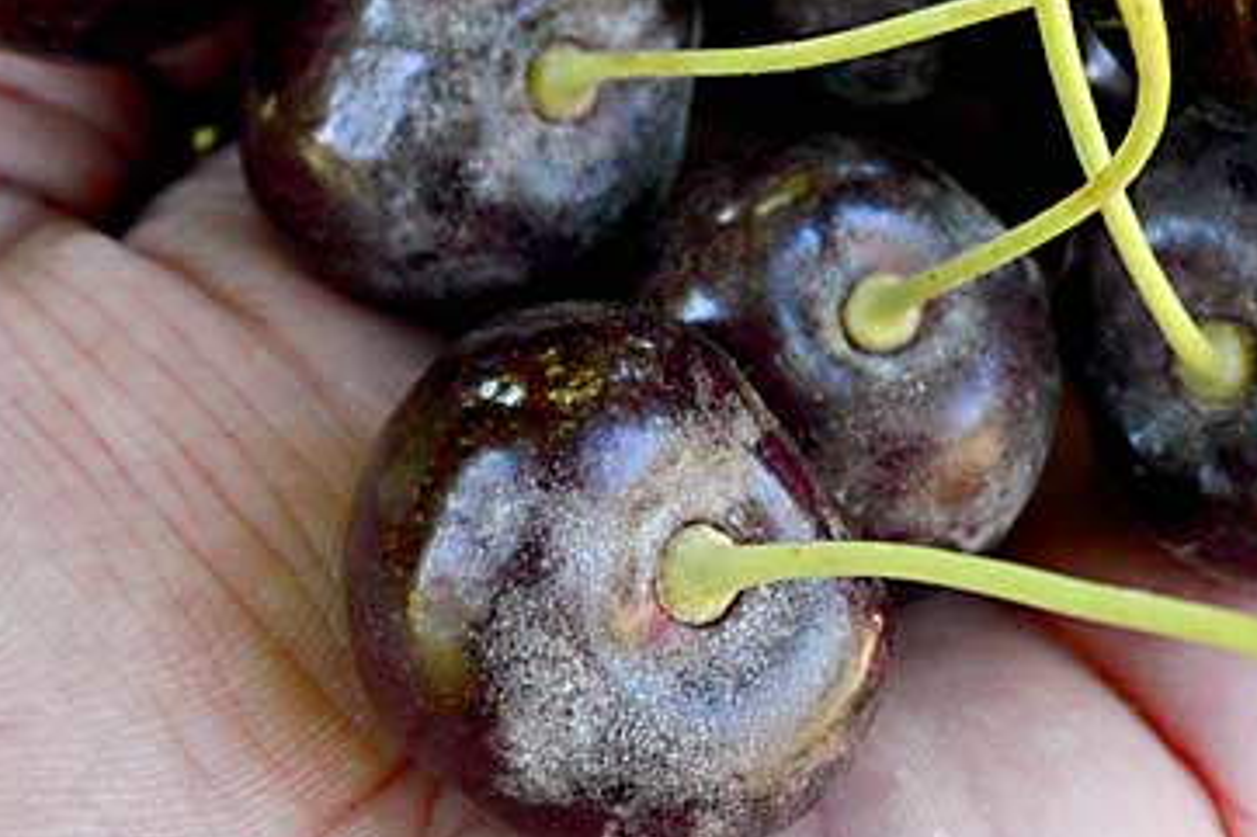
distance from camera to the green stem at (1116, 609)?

17.2 cm.

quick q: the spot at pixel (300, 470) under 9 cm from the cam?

No.

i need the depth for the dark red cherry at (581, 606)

18.8 cm.

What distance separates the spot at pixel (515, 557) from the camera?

18.9 cm.

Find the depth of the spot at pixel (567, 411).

19.1 cm.

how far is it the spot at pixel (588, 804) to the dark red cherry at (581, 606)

1.0 cm.

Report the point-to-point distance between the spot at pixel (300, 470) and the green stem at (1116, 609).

6.0 cm.

